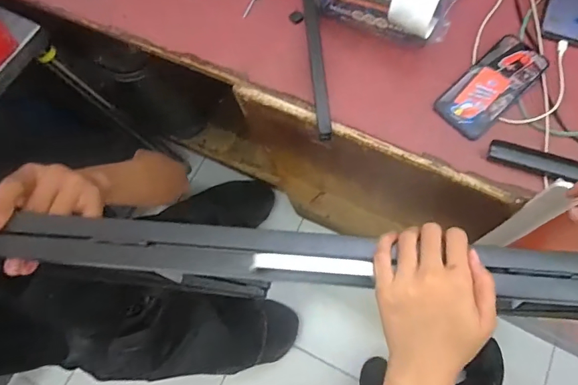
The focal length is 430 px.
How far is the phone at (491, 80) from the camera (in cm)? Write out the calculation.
Edges: (450, 125), (531, 47)
Actual span across the line of sight ≈ 16.1 cm
Span in the image = sqrt((531 - 450)^2 + (125 - 47)^2) = 112 px
Depth = focal length * actual span / span in the image = 430 * 16.1 / 112 = 61.8 cm
